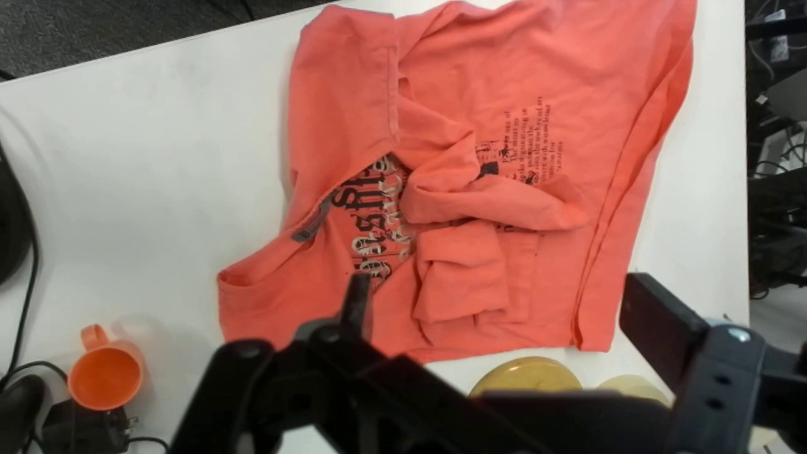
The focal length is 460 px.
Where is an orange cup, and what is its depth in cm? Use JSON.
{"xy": [104, 380], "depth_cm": 44.3}
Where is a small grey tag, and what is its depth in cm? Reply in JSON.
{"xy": [304, 235], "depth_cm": 44.0}
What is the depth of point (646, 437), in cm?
8.3
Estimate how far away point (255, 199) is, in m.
0.45
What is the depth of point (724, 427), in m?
0.08
